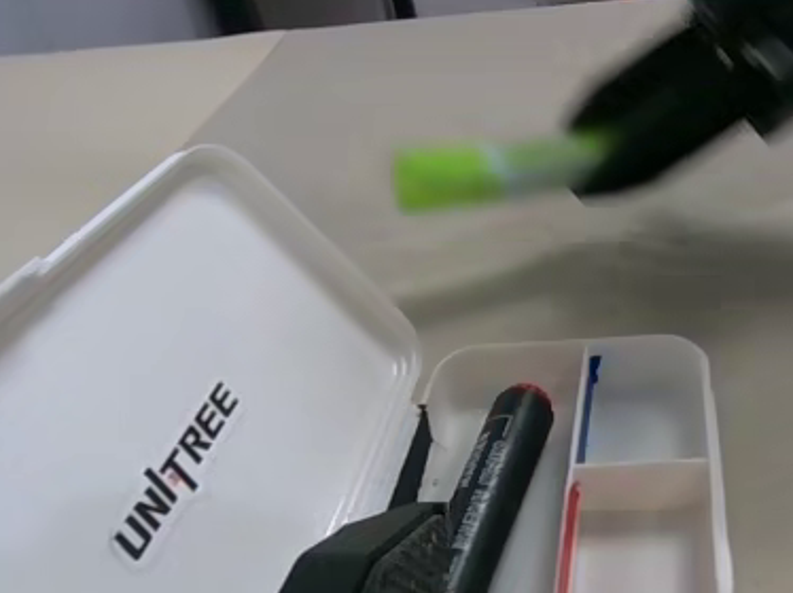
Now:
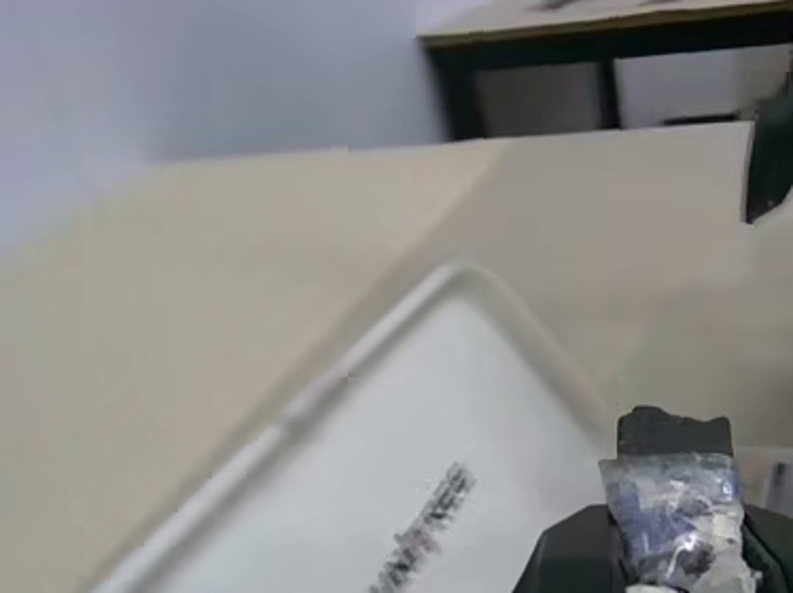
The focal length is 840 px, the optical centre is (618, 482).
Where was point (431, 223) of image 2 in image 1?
[195, 123]
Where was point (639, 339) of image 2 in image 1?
[439, 236]
